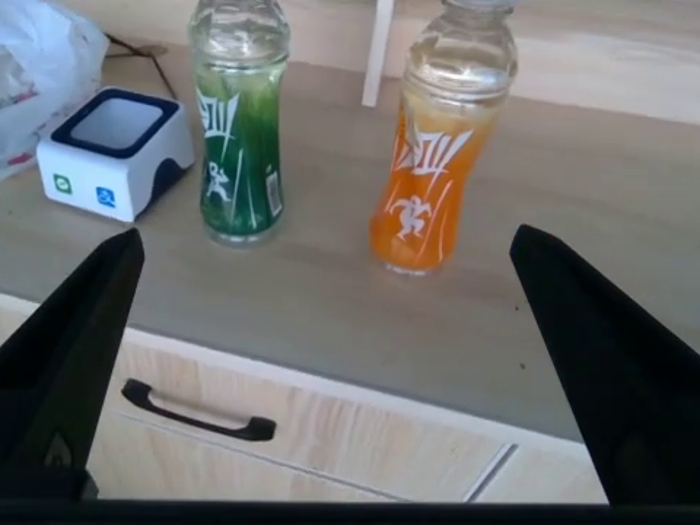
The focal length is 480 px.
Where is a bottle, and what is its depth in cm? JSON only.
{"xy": [461, 70], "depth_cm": 27.5}
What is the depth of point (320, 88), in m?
0.64
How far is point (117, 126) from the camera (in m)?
0.43
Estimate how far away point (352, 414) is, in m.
0.35
